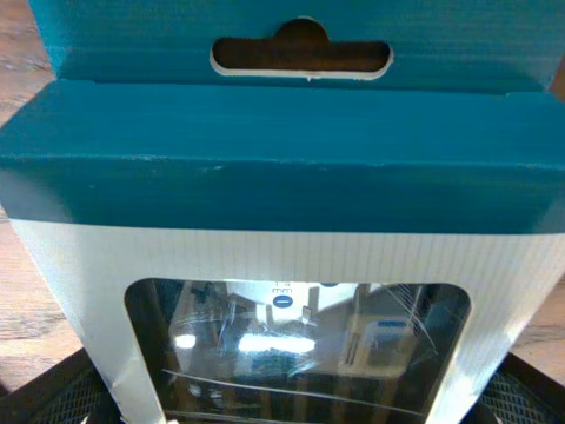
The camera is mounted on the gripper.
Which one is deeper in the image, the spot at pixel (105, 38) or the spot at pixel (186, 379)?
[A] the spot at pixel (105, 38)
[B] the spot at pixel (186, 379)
B
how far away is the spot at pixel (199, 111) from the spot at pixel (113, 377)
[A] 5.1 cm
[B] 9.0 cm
A
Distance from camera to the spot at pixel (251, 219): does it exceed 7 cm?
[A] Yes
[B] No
B
